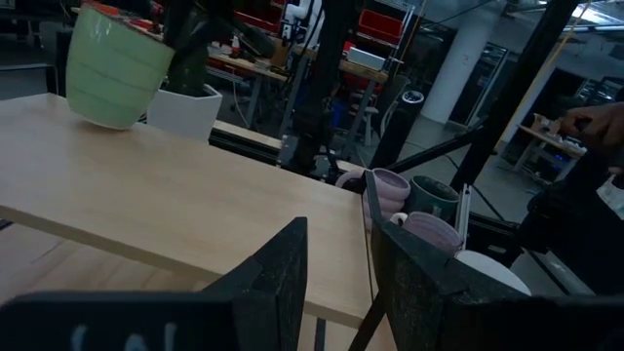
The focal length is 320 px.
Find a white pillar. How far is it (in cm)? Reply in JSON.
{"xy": [472, 49], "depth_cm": 446.6}
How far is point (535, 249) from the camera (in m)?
0.758
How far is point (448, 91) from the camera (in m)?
4.678
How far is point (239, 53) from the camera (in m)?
3.039
